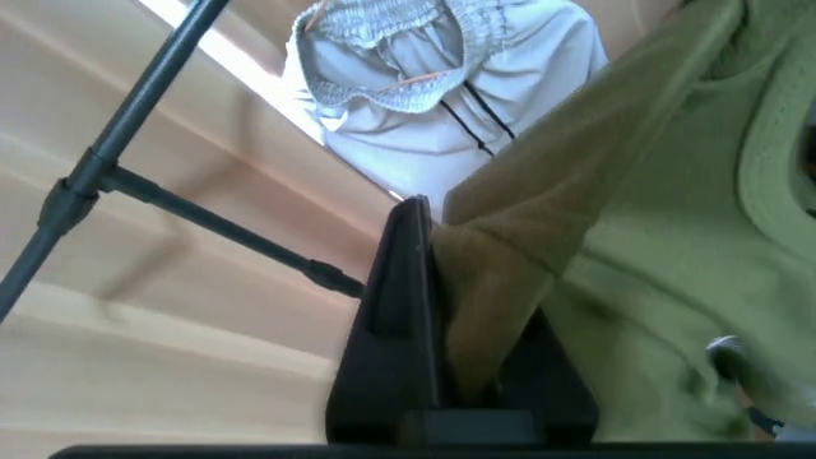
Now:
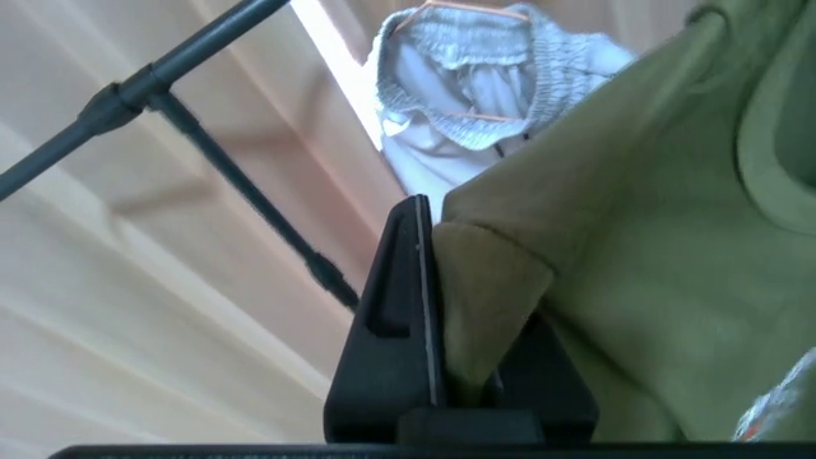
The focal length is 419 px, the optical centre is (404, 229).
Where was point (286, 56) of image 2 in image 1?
[206, 90]
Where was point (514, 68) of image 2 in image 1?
[429, 25]
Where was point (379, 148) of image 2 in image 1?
[324, 145]
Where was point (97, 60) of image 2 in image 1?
[22, 162]
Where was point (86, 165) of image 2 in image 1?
[55, 267]
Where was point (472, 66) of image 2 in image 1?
[389, 38]
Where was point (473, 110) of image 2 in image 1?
[401, 76]
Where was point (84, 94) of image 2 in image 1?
[23, 200]
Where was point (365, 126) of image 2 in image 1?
[304, 130]
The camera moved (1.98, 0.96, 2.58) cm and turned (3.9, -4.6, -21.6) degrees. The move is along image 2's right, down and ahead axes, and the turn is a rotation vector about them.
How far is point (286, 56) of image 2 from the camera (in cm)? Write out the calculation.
Same point in image 1: (206, 90)
Lens distortion: small
Corrected for the turn = (206, 90) rotated by (-3.9, 4.6, 21.6) degrees = (305, 71)
Parallax in x = 305 − 286 = 19 px
Pixels from centre = 305 − 404 = -99 px
Depth = (focal length × move right − pixels from centre × move ahead) ÷ parallax = (419 × 1.98 − (-99) × 2.58) ÷ 19 = (829.62 − (-255.42)) ÷ 19 = 1085.04 ÷ 19 = 57.1 cm
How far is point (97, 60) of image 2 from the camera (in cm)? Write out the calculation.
Same point in image 1: (22, 162)
Lens distortion: small
Corrected for the turn = (22, 162) rotated by (-3.9, 4.6, 21.6) degrees = (126, 75)
Parallax in x = 126 − 97 = 29 px
Pixels from centre = 126 − 404 = -278 px
Depth = (focal length × move right − pixels from centre × move ahead) ÷ parallax = (419 × 1.98 − (-278) × 2.58) ÷ 29 = (829.62 − (-717.24)) ÷ 29 = 1546.86 ÷ 29 = 53.3 cm
